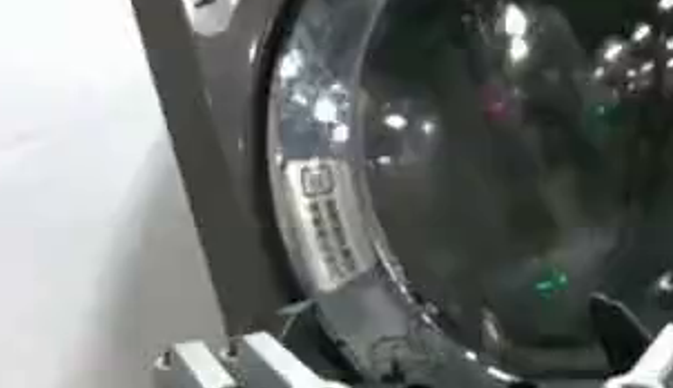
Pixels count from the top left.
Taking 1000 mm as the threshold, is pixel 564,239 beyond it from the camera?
no

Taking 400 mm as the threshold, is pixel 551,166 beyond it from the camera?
yes

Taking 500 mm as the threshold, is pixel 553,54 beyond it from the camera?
yes

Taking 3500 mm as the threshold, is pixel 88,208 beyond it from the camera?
no

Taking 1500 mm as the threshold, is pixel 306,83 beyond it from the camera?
no

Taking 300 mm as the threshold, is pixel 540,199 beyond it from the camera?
yes

